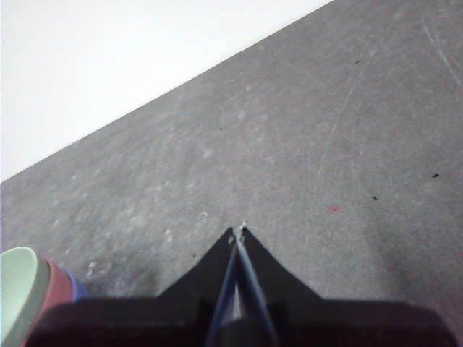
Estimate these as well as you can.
The gripper needs to line up with the green bowl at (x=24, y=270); what side-to-side move does that take? Use centimetres. Leave out the unit. Count right as positive. -20.5
Please tell me how far I should go up or down in the gripper frame to center on the green bowl. Use centimetres. Leave out the unit. Positive means down. 13.1
The green bowl: how far in front of the fingers, along the direction the hand points? Use centimetres. Leave out the unit. 14.6
